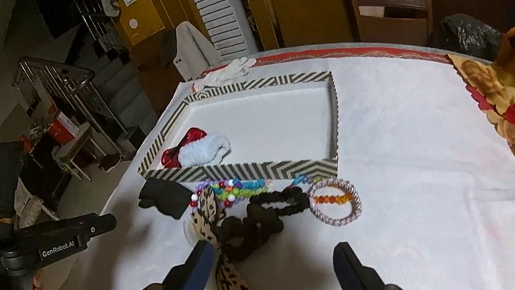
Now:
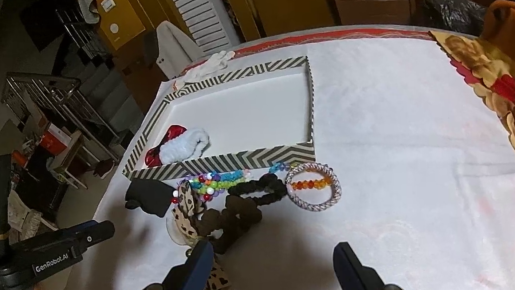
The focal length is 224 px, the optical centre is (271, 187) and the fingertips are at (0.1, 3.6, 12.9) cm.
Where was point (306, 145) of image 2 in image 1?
[331, 160]
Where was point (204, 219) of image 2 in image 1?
[224, 225]
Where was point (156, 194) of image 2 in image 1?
[172, 196]
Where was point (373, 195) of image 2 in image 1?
[390, 214]
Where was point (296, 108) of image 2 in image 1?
[318, 123]
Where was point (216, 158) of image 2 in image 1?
[239, 165]
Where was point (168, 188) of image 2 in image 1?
[186, 191]
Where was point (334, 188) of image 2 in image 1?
[354, 204]
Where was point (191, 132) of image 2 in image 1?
[212, 137]
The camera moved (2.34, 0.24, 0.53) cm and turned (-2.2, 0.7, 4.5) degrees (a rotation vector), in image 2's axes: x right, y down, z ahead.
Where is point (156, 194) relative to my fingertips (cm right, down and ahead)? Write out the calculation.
Match in image 1: (172, 196)
Lens distortion: too large to triangulate
Depth ~ 29.0 cm
Right of the camera ~ -16.5 cm
Down from the camera ~ 1.0 cm
From the fingertips = (right, down, depth) - fingertips = (-16.5, 1.0, 29.0) - (0.1, 3.6, 12.9) = (-16.6, -2.6, 16.1) cm
Between the fingers? no
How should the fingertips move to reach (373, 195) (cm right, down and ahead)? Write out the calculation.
Match in image 1: (390, 214)
Lens distortion: too large to triangulate
Depth ~ 22.2 cm
Right of the camera ~ 11.0 cm
Down from the camera ~ 0.8 cm
From the fingertips = (right, down, depth) - fingertips = (11.0, 0.8, 22.2) - (0.1, 3.6, 12.9) = (10.9, -2.8, 9.3) cm
Between the fingers? no
